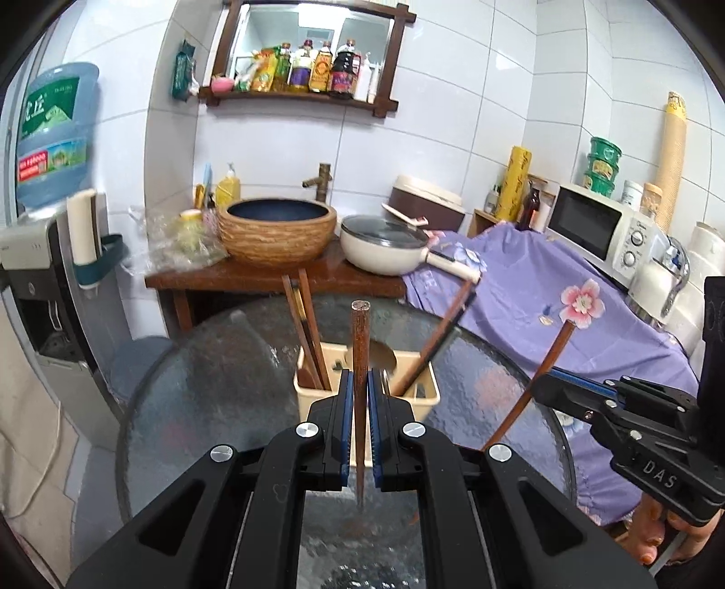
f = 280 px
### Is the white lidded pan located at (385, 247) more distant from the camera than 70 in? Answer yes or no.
No

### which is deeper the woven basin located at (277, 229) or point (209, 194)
The more distant is point (209, 194).

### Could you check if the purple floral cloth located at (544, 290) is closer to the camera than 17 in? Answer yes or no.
No

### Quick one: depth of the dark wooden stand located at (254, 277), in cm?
Roughly 72.0 cm from the viewpoint.

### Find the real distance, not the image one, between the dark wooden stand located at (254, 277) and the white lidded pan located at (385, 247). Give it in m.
About 0.373 m, straight-line.

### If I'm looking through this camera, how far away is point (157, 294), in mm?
Somewhere near 720 mm.

